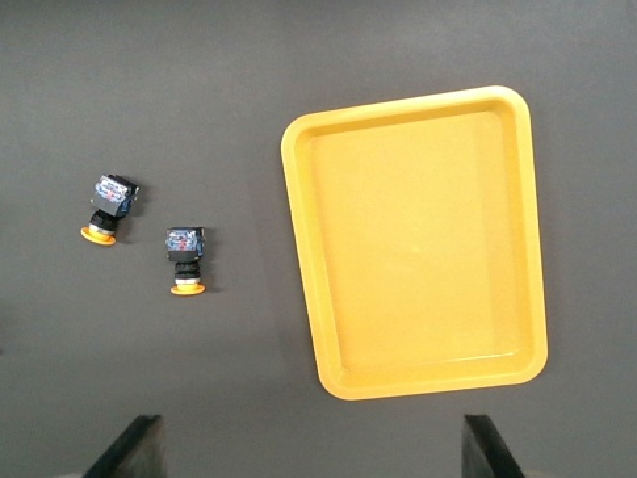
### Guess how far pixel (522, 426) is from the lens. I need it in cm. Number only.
60.9

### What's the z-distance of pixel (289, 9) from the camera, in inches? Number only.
22.1

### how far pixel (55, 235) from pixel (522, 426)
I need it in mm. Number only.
626

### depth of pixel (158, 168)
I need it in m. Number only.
0.612

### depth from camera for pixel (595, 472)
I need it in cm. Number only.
60.7

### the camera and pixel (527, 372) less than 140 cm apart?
yes

